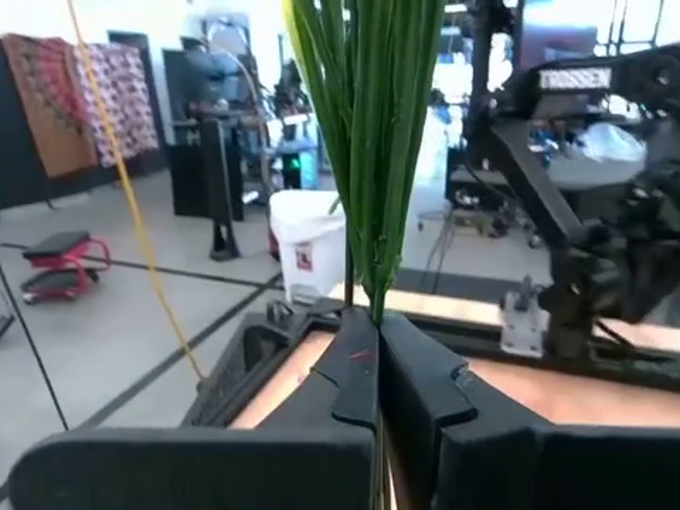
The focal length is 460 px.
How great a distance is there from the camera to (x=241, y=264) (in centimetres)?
324.4

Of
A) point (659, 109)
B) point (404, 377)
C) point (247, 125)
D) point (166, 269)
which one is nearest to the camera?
point (404, 377)

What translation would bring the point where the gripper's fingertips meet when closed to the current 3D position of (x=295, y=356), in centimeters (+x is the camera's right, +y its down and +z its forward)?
(-7.1, 12.3, 53.7)

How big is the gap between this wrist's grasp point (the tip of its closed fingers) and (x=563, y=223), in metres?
0.55

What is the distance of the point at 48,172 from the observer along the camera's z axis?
457.2cm

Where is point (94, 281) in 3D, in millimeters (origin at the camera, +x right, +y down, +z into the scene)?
(-1639, 175, 3005)

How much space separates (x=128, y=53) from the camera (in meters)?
5.63

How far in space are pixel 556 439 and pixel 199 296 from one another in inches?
112.98

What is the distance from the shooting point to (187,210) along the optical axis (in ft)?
14.16

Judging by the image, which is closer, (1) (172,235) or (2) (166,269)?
(2) (166,269)

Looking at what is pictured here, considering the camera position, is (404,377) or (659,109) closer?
(404,377)

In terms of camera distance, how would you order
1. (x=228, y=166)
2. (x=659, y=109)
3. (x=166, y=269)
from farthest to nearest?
(x=228, y=166) → (x=166, y=269) → (x=659, y=109)

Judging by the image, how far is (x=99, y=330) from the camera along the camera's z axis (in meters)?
2.39

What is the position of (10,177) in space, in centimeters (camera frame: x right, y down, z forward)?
(-312.1, -73.1, 424.0)

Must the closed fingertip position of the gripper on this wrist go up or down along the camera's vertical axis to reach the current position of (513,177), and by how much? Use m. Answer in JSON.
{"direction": "up", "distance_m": 0.125}

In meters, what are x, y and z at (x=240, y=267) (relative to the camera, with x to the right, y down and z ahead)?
(-0.698, 0.085, 3.187)

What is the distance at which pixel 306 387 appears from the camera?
2.72 inches

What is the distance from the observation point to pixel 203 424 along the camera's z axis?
1.647 ft

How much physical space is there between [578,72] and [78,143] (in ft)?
17.80

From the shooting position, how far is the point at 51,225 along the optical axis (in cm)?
421.4

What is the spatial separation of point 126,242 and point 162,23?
271.2cm

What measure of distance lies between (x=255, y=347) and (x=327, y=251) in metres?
1.79

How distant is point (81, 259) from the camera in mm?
3054

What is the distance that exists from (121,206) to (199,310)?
2929 millimetres

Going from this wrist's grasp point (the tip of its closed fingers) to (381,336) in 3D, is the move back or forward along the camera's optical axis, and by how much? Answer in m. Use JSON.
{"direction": "back", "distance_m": 0.019}

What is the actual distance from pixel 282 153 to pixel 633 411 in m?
4.53

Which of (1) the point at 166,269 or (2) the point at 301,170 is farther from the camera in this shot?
(2) the point at 301,170
